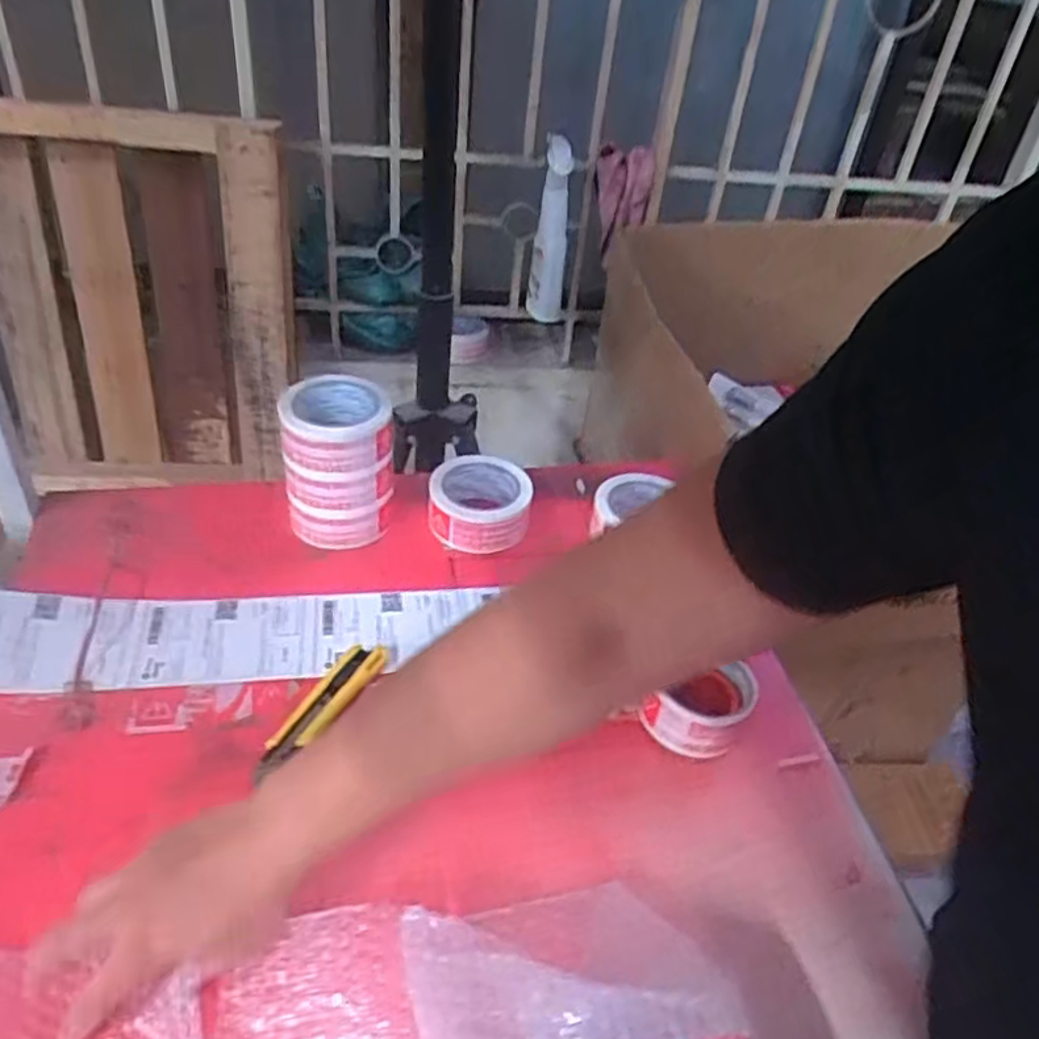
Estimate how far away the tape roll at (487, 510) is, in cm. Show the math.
Endpoints: (427, 503), (531, 503)
Real size ≈ 11.1 cm
Size in the image = 531 − 427 = 104 px
Focal length ≈ 840 px
Depth = focal length × real size ÷ size in the image = 840 × 11.1 ÷ 104 = 89.7 cm
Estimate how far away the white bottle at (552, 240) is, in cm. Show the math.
Endpoints: (559, 133), (541, 323)
Real size ≈ 29.8 cm
Size in the image = √((559 − 541)² + (323 − 133)²) = 191 px
Depth = focal length × real size ÷ size in the image = 840 × 29.8 ÷ 191 = 131.1 cm
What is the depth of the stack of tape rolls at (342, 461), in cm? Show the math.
Endpoints: (332, 373), (345, 550)
Real size ≈ 18.1 cm
Size in the image = √((345 − 332)² + (550 − 373)²) = 177 px
Depth = focal length × real size ÷ size in the image = 840 × 18.1 ÷ 177 = 85.9 cm
